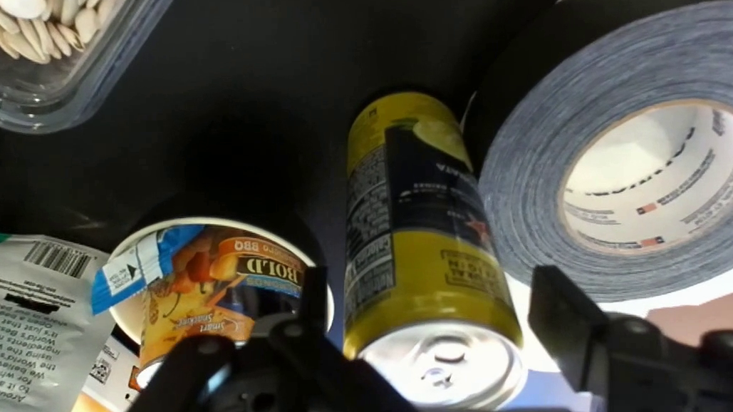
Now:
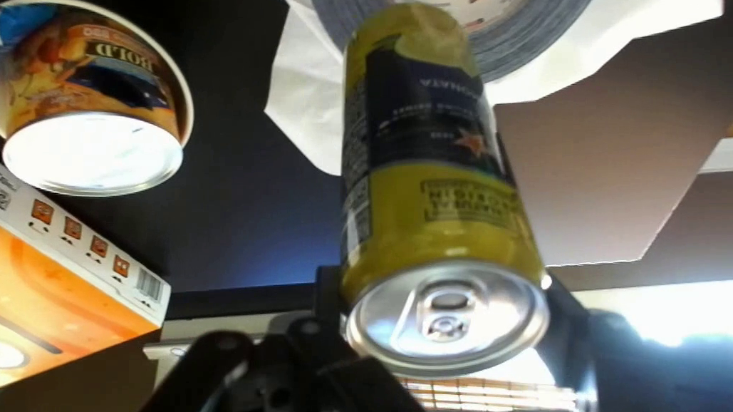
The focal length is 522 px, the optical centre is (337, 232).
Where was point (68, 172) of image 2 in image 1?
hidden
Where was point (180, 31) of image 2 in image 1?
[313, 220]
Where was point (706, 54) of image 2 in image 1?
out of view
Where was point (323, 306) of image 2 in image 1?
on the gripper
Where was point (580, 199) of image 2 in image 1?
hidden
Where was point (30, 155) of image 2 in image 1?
hidden
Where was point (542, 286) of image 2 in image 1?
moved
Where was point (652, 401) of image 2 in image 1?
on the gripper
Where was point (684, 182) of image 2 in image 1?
out of view
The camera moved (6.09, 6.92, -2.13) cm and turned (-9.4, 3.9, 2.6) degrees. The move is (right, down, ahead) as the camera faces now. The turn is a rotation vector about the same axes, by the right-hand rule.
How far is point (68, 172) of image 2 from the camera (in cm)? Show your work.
Same point in image 1: hidden, so can't triangulate
Estimated depth ≈ 28.5 cm
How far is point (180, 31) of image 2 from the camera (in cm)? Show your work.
Same point in image 1: (313, 220)
Lens distortion: small
Corrected for the turn = (313, 220) rotated by (9.4, -3.9, -2.6) degrees = (274, 135)
Parallax in y = 135 − 31 = 104 px
Pixels from centre = 135 − 232 = -97 px
Depth = (focal length × move down − pixels from centre × move ahead) ÷ parallax = (522 × 6.92 − (-97) × (-2.13)) ÷ 104 = (3612.24 − 206.61) ÷ 104 = 3405.63 ÷ 104 = 32.7 cm
